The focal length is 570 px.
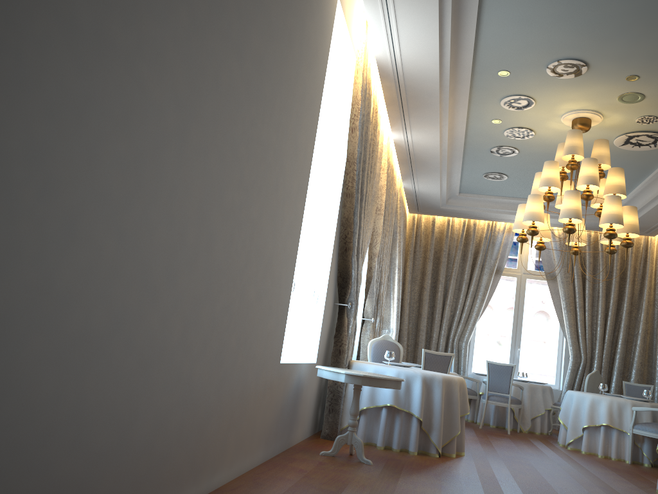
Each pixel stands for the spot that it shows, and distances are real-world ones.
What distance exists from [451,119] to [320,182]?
2.57m

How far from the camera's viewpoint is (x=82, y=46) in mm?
1880

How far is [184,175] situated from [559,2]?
4.22 m

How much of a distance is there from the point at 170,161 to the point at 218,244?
0.71m

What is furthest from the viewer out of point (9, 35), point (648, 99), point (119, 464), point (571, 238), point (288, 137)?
point (571, 238)

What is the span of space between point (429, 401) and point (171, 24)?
15.6ft

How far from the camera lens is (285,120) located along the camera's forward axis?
405 cm

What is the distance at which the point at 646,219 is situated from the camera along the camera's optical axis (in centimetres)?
1045

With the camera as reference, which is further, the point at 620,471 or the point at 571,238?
the point at 571,238

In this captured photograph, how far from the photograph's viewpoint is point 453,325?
1185 centimetres

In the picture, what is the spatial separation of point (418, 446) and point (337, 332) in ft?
4.88

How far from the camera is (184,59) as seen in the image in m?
2.55

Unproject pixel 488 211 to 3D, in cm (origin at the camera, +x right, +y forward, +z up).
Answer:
(323, 1156, 72)

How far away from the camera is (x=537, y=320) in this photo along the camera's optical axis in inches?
713

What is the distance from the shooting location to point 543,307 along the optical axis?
18.2 m

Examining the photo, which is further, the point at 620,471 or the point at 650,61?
the point at 620,471

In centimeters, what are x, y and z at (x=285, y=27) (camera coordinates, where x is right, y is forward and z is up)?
(-29, 384, 148)

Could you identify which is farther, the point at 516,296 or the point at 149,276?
the point at 516,296

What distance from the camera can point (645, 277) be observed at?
11.4 metres

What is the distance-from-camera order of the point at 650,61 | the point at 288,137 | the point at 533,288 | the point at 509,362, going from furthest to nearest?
the point at 533,288 > the point at 509,362 > the point at 650,61 > the point at 288,137

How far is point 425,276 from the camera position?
12179 mm

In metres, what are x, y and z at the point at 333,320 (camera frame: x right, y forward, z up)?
(0.06, 6.59, -0.85)

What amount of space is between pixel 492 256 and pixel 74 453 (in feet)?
35.6
